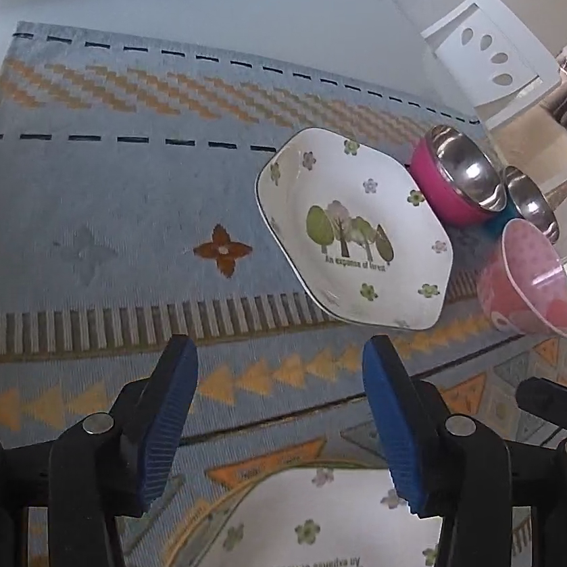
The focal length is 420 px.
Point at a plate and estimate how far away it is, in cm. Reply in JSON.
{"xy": [357, 230], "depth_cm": 36.1}
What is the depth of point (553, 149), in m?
3.835
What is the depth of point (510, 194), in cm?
43.2
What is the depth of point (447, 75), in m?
0.719
